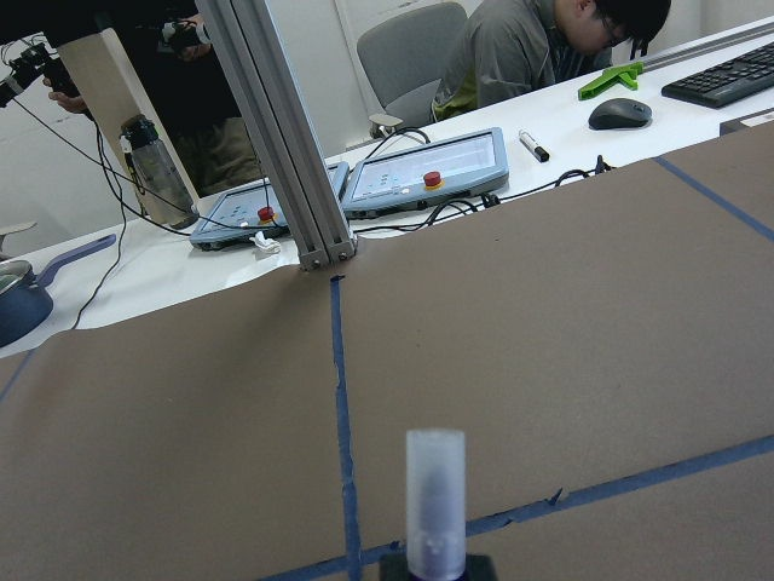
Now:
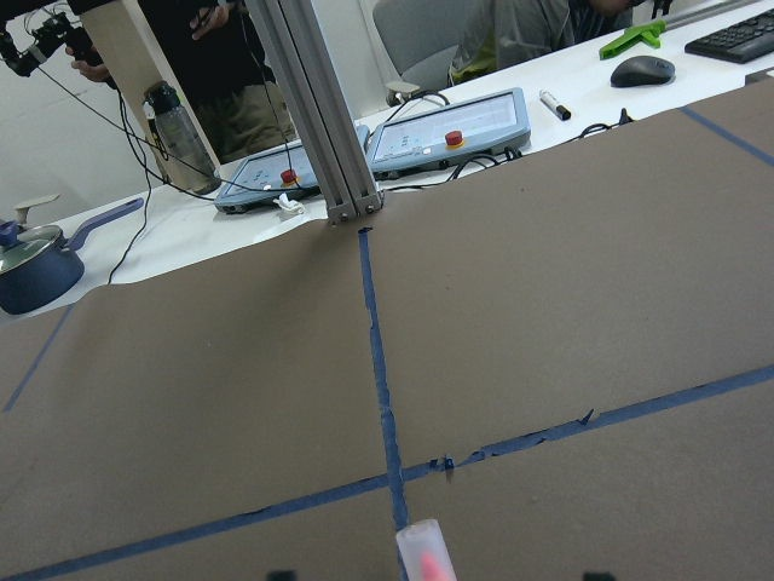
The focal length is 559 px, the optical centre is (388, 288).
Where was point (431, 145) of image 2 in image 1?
[409, 185]
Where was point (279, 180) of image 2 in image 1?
[256, 218]
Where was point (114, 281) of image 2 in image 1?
[80, 323]
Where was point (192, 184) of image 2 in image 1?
[169, 218]
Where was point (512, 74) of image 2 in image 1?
[491, 112]
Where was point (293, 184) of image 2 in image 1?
[270, 222]
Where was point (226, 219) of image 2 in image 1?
[201, 256]
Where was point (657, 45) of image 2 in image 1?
[634, 87]
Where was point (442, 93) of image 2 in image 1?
[422, 130]
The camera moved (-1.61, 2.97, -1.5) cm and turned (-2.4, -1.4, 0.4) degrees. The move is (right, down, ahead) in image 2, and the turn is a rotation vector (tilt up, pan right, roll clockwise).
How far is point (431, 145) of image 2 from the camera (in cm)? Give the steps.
Same point in image 1: (409, 185)
Lens distortion: small
Without the rotation = (409, 185) rotated by (2.4, 1.4, -0.4) degrees = (422, 160)
Shift in y = 160 - 145 = 15 px
Pixels from centre = 160 - 288 = -128 px
Depth = (focal length * move down - pixels from centre * move ahead) / shift = (559 * 2.97 - (-128) * (-1.5)) / 15 = (1660.23 - 192) / 15 = 1468.23 / 15 = 97.9 cm
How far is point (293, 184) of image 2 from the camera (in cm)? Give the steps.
Same point in image 1: (270, 222)
Lens distortion: small
Without the rotation = (270, 222) rotated by (2.4, 1.4, -0.4) degrees = (283, 199)
Shift in y = 199 - 184 = 15 px
Pixels from centre = 199 - 288 = -89 px
Depth = (focal length * move down - pixels from centre * move ahead) / shift = (559 * 2.97 - (-89) * (-1.5)) / 15 = (1660.23 - 133.5) / 15 = 1526.73 / 15 = 101.8 cm
